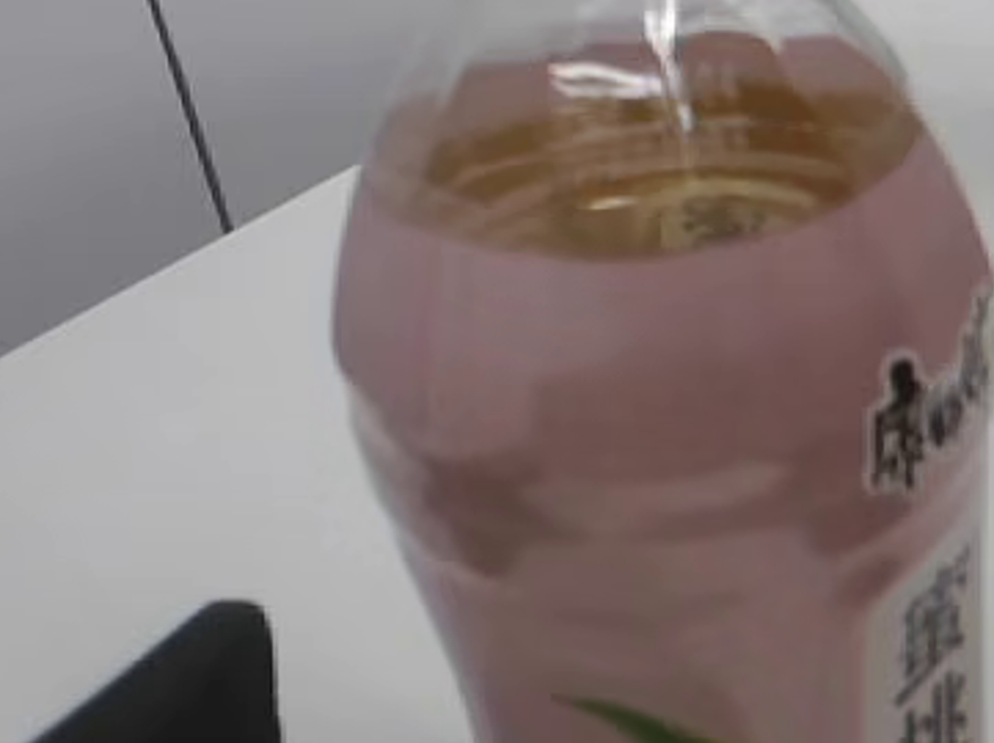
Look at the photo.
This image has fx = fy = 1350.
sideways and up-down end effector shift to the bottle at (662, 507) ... 0.003 metres left and 0.022 metres up
